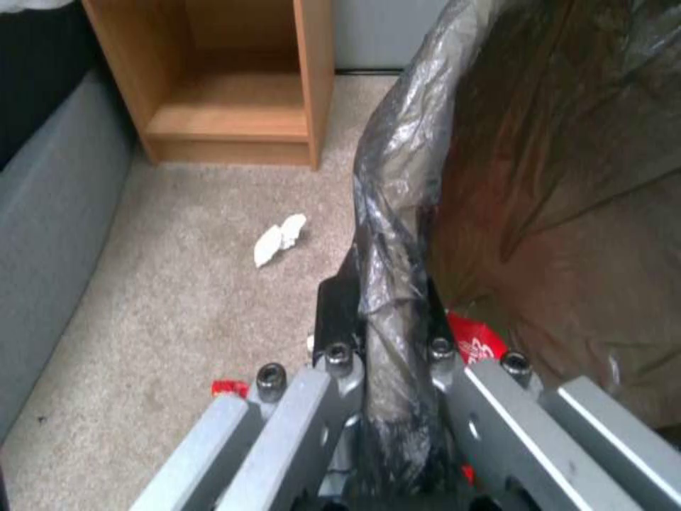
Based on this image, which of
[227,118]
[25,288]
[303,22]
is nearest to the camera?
[25,288]

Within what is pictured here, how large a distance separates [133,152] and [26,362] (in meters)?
0.499

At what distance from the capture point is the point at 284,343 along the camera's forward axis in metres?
0.586

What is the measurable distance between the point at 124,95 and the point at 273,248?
0.422 metres

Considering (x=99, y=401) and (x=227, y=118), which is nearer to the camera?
(x=99, y=401)

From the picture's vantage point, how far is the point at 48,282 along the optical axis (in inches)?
20.17

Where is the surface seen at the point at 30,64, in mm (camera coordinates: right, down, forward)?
(-443, -208, 491)

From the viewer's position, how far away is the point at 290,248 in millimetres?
689

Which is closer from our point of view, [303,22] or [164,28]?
[303,22]

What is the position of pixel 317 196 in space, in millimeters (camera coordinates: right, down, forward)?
(-48, -101, 761)

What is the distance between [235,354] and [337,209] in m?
0.305

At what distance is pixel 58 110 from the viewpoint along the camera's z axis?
1.792ft

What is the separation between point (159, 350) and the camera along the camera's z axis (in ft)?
1.934

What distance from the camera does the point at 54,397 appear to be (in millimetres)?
540

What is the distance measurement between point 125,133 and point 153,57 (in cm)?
14.9

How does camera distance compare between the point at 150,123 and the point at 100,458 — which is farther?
the point at 150,123

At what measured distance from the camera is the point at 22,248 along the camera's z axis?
45.7cm

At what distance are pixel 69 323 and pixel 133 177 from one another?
311 mm

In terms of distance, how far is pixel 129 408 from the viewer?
0.538 metres

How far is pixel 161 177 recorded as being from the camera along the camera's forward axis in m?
0.822

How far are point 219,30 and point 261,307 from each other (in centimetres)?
66.5

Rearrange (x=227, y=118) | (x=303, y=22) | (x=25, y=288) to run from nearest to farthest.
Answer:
(x=25, y=288) < (x=303, y=22) < (x=227, y=118)

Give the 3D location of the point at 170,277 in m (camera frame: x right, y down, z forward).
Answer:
(-0.328, 0.028, 0.670)
